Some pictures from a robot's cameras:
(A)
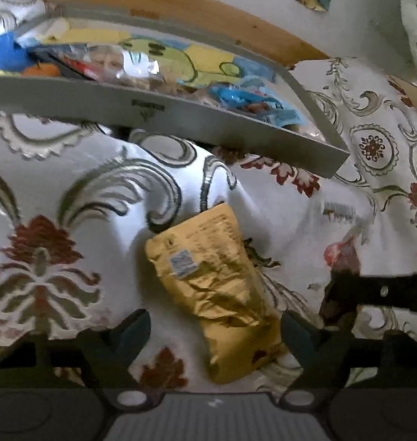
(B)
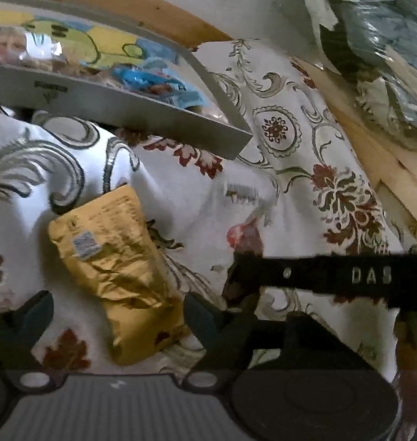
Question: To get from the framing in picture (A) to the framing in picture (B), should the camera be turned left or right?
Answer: right

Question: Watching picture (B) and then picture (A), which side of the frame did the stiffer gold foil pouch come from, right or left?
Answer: left

